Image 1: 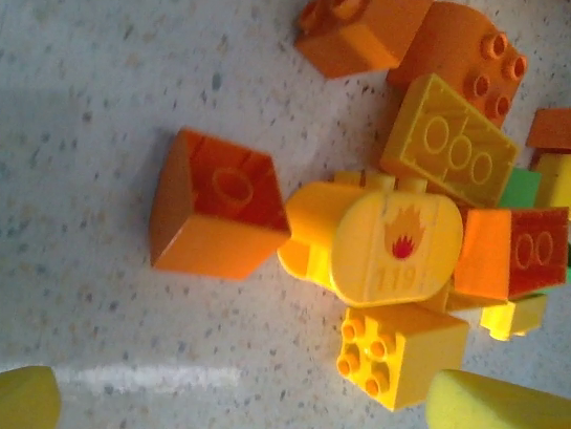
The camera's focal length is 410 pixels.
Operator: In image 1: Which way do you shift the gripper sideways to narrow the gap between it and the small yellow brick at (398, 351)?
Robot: right
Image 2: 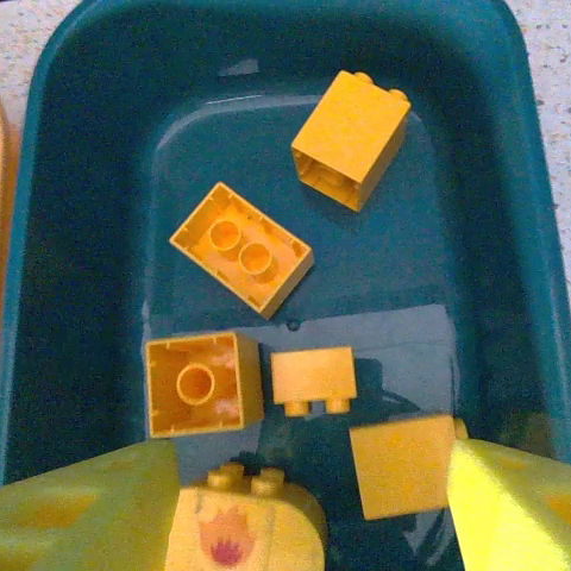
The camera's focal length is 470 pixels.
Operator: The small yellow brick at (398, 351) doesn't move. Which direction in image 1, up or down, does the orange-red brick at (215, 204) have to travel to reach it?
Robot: down
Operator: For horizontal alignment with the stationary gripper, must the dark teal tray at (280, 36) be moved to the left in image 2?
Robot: no
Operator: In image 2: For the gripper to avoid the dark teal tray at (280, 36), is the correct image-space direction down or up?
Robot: down
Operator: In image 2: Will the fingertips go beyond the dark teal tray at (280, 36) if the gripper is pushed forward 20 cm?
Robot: yes
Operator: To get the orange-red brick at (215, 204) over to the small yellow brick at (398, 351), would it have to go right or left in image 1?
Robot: right
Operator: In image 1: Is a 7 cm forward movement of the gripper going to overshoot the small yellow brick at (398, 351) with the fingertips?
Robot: yes
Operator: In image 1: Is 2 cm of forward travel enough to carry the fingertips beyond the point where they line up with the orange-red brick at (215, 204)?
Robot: no
